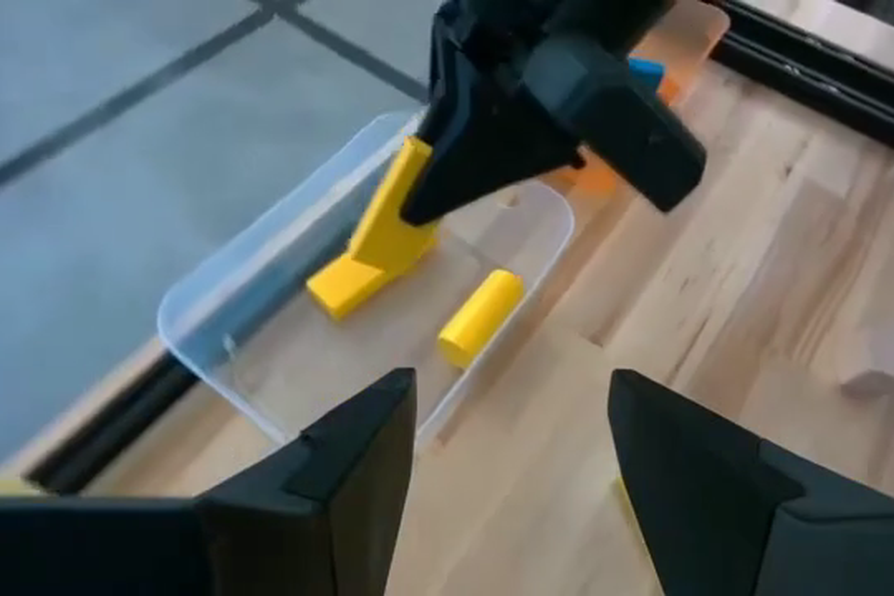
Starting above the yellow bar block near (467,331), does the gripper need to move right in the image to reach the small tan block near (876,356)?

yes

After turning the image a quarter turn clockwise, would the small tan block near (876,356) sit above or below the yellow bar block near (467,331)?

below

